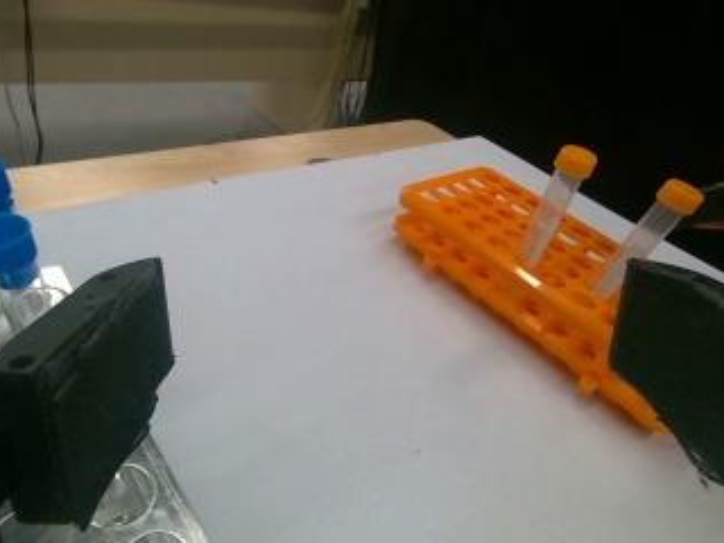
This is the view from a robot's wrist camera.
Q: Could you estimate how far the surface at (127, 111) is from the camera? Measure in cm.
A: About 201.9 centimeters.
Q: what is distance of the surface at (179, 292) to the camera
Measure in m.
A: Maybe 0.307 meters.
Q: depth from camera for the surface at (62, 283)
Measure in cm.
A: It's 19.3 centimeters away.
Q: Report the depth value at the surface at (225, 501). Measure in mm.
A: Its depth is about 214 millimeters.
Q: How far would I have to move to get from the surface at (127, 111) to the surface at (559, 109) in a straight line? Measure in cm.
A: Approximately 169.7 centimeters.
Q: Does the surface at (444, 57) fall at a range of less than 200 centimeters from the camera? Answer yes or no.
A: yes
